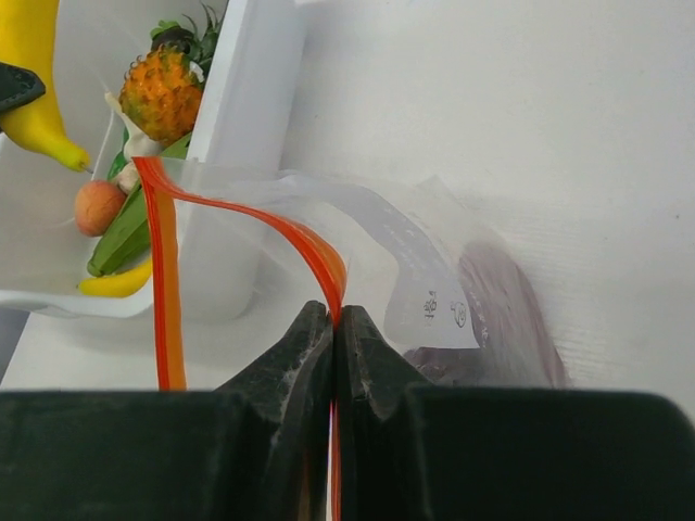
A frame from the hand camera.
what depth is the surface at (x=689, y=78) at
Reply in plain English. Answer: The surface at (x=689, y=78) sits 0.369 m from the camera.
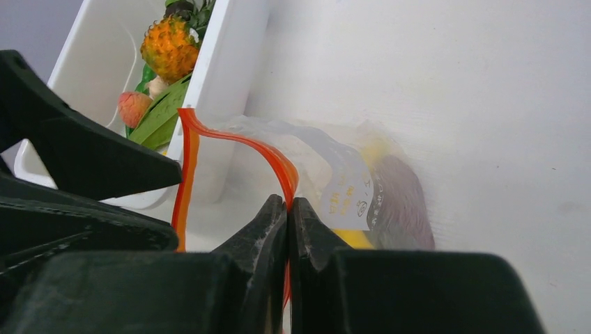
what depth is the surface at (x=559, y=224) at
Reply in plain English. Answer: The surface at (x=559, y=224) sits 0.304 m from the camera.
